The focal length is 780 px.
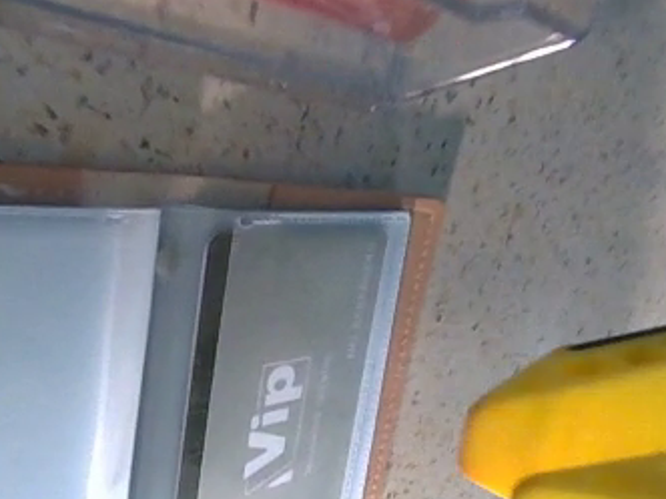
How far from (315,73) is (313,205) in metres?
0.028

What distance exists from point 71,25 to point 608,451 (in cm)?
12.5

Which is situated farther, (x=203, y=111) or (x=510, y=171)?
(x=510, y=171)

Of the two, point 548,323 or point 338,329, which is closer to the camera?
point 338,329

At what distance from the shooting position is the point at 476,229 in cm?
22.7

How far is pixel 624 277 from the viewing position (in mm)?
320

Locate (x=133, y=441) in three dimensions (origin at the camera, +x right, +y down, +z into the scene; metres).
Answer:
(-0.036, 0.035, 0.138)

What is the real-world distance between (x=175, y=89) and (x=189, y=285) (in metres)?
0.035

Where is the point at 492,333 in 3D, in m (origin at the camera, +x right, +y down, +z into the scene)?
(0.050, 0.027, 0.249)

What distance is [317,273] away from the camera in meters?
0.164

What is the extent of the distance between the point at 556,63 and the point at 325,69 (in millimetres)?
99

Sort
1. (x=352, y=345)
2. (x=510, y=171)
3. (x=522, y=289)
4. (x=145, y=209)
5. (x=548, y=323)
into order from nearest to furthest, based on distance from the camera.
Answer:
(x=145, y=209)
(x=352, y=345)
(x=510, y=171)
(x=522, y=289)
(x=548, y=323)

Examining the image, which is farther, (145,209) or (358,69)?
(358,69)

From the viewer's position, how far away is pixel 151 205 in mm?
140

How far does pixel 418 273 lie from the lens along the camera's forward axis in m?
0.207

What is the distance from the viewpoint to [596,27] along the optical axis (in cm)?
25.1

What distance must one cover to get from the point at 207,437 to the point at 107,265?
4.4cm

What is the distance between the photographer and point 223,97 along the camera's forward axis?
0.149m

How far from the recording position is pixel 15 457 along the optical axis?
0.119 metres

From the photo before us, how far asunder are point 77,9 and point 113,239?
0.037 metres

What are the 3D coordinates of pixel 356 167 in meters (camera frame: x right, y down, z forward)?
(0.005, -0.019, 0.182)

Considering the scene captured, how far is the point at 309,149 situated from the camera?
0.557 ft

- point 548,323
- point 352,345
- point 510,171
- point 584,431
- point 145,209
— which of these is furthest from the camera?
point 548,323
